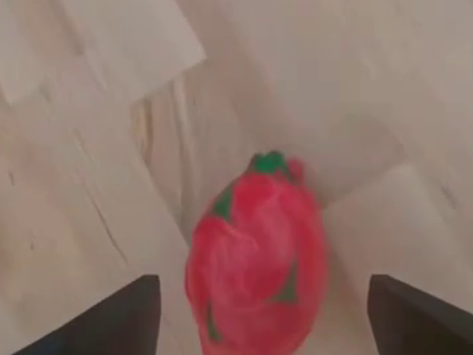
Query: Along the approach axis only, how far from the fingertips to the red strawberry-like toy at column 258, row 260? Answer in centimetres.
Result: 1.0cm
